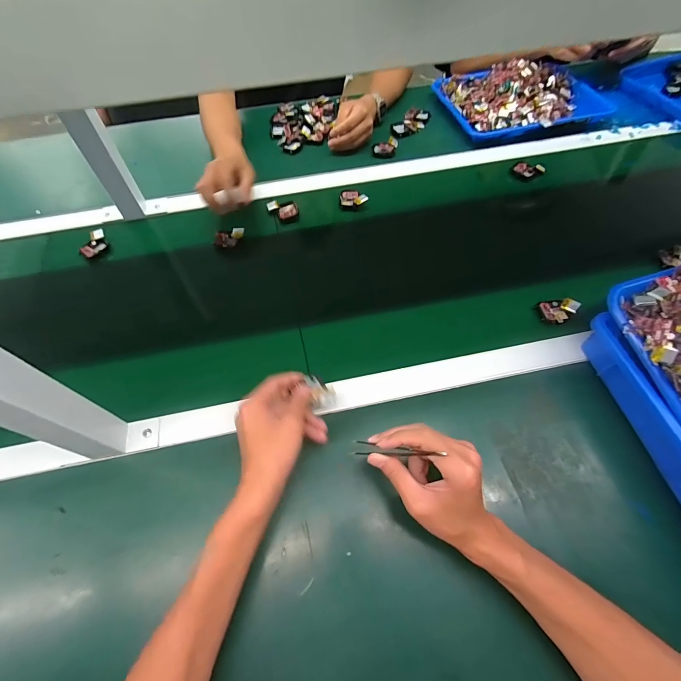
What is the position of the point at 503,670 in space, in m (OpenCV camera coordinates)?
(0.149, 0.305, 0.339)

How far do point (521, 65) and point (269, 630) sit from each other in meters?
1.137

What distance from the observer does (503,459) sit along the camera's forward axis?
0.432 meters

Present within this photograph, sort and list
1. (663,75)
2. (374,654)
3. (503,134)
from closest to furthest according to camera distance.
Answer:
(374,654), (503,134), (663,75)

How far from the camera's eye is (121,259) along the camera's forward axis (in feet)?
1.955

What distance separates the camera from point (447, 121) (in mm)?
782

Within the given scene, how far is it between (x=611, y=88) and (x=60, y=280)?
123.4 cm

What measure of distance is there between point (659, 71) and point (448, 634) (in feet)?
4.092

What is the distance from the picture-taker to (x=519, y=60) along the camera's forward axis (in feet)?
2.739

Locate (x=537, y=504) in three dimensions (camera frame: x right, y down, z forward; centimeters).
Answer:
(22.0, 18.4, 41.4)

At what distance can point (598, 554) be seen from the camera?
398 mm

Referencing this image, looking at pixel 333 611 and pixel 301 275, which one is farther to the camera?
pixel 301 275

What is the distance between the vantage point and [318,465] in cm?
41.6

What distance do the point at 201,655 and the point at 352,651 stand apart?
14.3cm

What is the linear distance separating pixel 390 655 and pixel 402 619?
31 millimetres

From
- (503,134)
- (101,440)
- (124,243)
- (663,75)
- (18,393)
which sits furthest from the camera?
(663,75)

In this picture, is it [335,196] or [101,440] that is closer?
[101,440]

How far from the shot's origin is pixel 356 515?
0.401 meters

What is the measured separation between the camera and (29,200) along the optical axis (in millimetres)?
824

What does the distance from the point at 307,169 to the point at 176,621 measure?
73.9 cm

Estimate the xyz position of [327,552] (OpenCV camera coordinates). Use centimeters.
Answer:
(-1.6, 22.9, 38.5)

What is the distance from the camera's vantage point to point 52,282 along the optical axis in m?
0.547

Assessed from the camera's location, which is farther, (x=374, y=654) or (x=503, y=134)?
(x=503, y=134)
